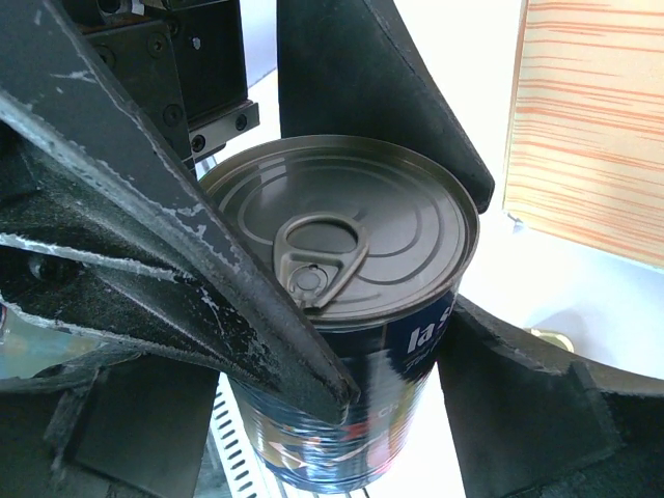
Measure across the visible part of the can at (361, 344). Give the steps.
Real size: about 10.6 cm
Endpoints: (329, 136), (382, 473)
Size in pixels = sqrt((382 - 329)^2 + (473 - 136)^2) = 341 px
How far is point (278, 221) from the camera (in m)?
0.096
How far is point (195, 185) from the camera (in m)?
0.064
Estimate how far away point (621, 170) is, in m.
0.256
